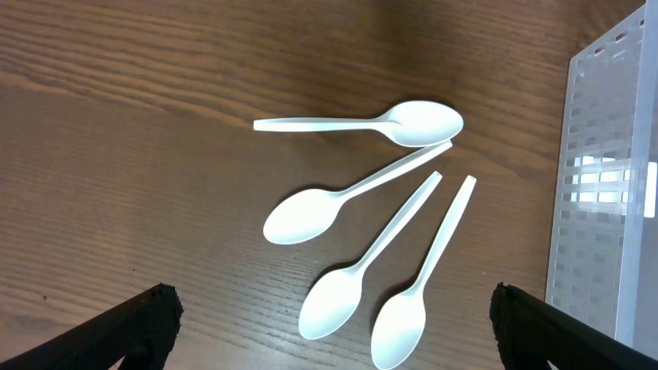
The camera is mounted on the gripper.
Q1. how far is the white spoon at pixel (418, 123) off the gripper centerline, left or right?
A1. 7.1 cm to the right

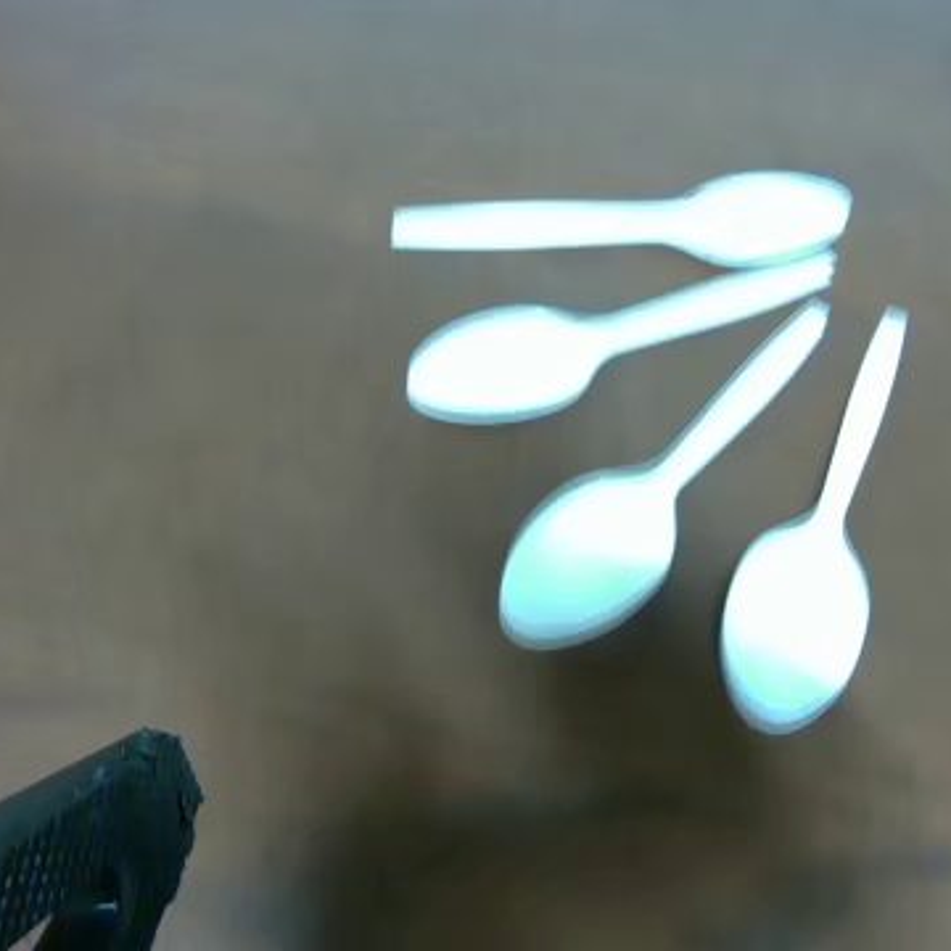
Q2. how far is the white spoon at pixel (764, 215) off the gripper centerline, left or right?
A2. 7.1 cm to the right

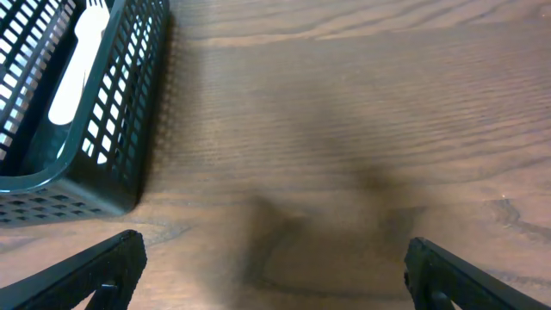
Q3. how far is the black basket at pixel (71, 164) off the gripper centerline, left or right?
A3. 10.0 cm to the left

